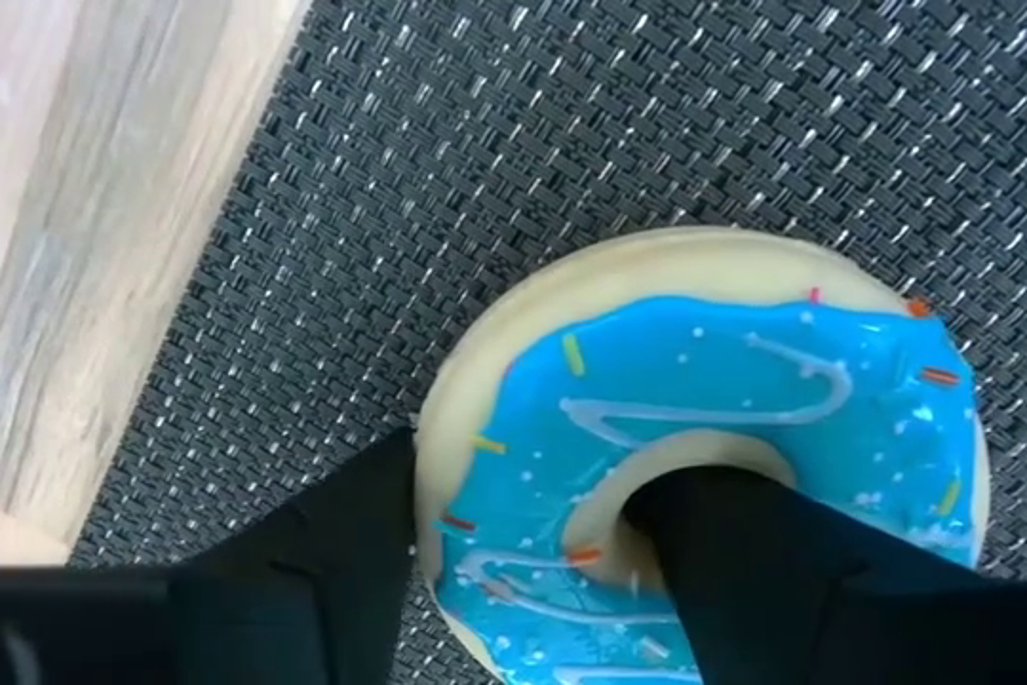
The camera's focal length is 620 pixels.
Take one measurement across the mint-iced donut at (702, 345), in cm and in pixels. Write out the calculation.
Real size ≈ 7.2 cm
Edge pixels: (423, 558), (946, 335)
Size in pixels = √((946 - 423)² + (558 - 335)²) = 569 px
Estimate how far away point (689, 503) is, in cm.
8.4
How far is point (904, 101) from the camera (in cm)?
8.1
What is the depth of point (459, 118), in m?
0.088
